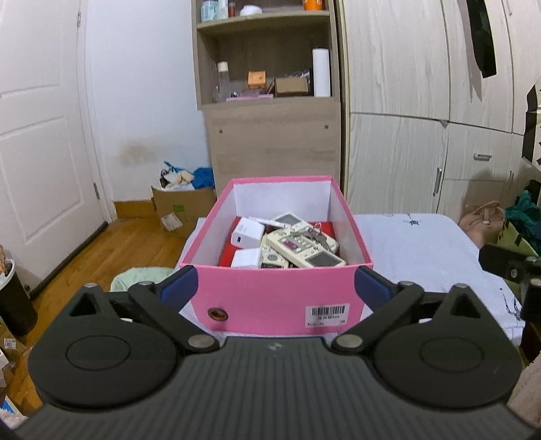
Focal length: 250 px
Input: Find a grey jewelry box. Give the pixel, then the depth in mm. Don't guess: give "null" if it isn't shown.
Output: null
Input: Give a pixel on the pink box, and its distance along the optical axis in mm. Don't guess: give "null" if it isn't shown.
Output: (277, 294), 251 millimeters
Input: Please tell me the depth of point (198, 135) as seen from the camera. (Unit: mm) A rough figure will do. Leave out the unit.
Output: 1195
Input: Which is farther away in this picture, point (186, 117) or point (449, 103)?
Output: point (186, 117)
